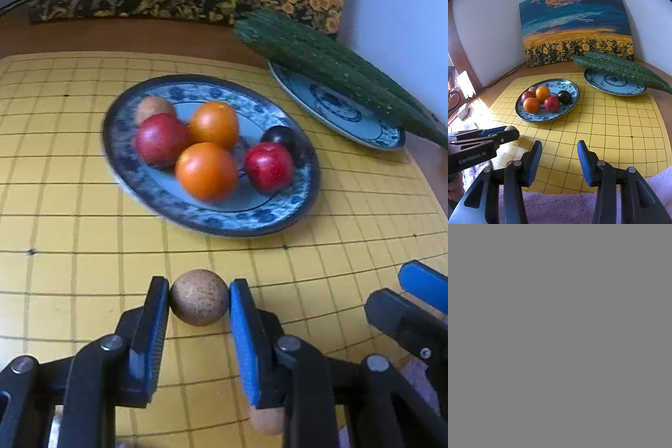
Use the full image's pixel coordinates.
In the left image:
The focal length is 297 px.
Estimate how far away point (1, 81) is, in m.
0.203
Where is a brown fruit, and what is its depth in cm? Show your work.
Pixel: (199, 296)
Endpoints: (199, 269), (199, 326)
Span in pixels = 326 − 269 = 57 px
Physical span ≈ 2.3 cm
Distance from the camera = focal length × physical span / span in pixels = 297 × 2.3 / 57 = 12.0 cm
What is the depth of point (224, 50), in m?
0.312
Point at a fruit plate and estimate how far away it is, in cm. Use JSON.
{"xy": [159, 189], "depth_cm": 16.6}
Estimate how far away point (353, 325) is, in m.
0.148
